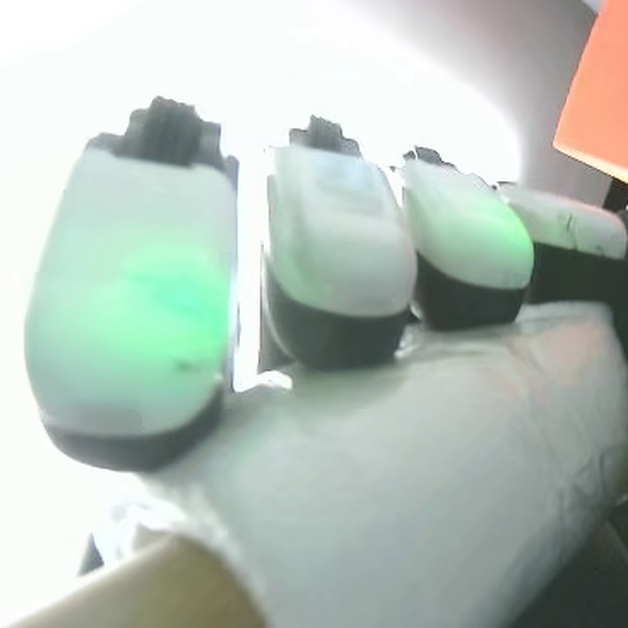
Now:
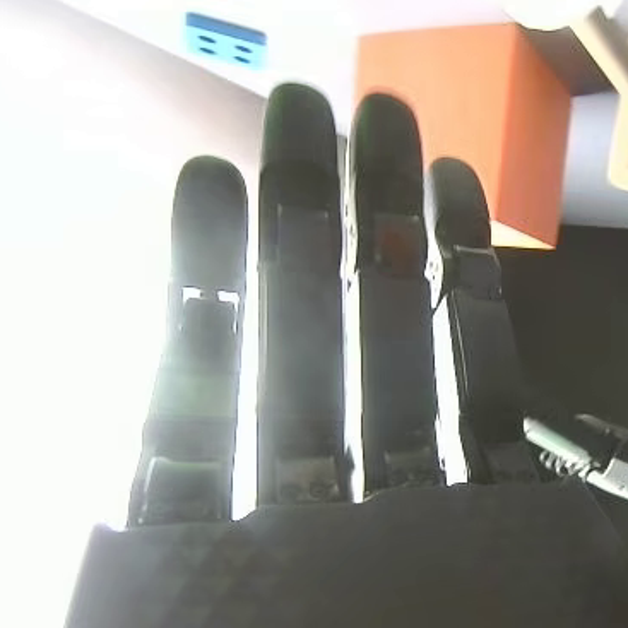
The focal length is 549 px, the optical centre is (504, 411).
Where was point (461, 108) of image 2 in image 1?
out of view
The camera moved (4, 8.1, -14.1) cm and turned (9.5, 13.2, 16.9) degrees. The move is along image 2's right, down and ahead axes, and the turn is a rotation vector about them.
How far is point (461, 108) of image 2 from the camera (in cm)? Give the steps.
Match in image 1: out of view, so can't triangulate
Depth by eye ≈ 28.9 cm
